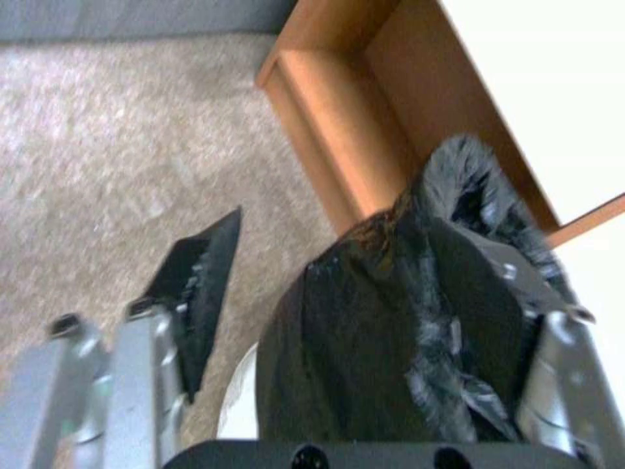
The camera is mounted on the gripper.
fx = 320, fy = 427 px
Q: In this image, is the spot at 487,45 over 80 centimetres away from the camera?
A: no
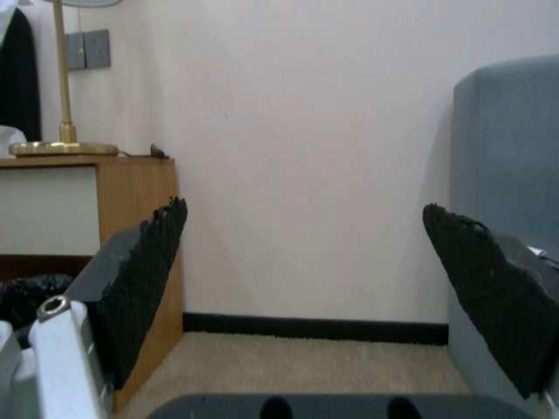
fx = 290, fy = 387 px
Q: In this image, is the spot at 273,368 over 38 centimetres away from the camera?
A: yes
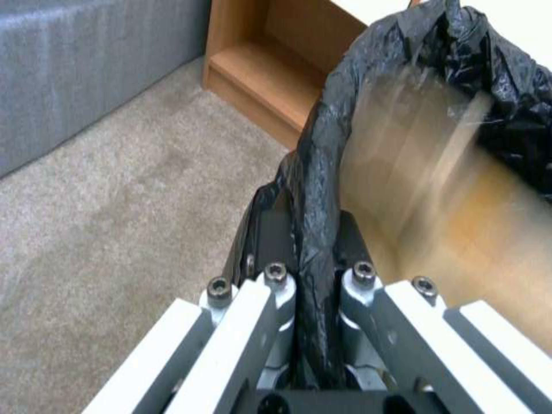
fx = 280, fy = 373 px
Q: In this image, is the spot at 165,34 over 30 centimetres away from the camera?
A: yes
